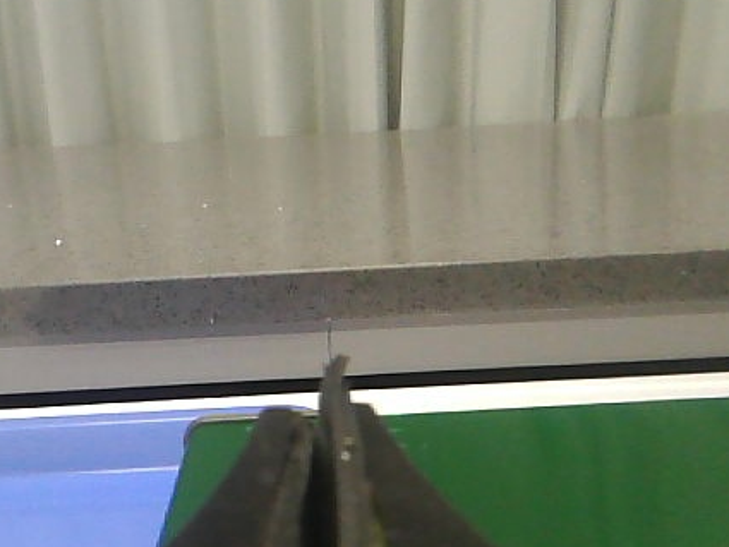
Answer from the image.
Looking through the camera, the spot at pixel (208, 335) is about 61.3 centimetres away.
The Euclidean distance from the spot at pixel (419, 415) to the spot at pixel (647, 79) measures 80.8 centimetres.
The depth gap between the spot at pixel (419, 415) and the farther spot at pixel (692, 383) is 17.6 centimetres.
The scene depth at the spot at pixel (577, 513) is 35.8 centimetres.
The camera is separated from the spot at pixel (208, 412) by 53.0 centimetres.
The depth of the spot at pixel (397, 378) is 63.8 centimetres.
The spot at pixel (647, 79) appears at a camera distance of 110.5 centimetres.
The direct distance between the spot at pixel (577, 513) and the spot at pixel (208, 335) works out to 33.0 centimetres.
